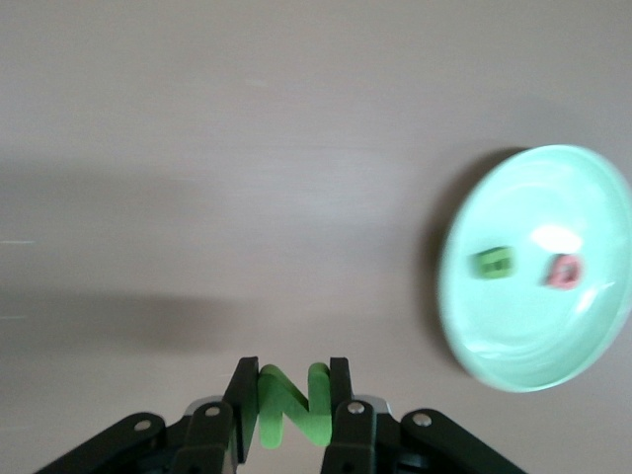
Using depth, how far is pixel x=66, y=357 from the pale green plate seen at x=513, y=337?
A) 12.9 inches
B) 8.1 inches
A
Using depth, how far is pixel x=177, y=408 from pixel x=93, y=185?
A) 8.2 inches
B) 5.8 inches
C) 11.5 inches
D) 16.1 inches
B
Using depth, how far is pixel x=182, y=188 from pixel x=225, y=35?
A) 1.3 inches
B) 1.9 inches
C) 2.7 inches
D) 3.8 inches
D
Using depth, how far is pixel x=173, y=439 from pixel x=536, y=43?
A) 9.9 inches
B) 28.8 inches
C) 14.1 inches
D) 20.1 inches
C
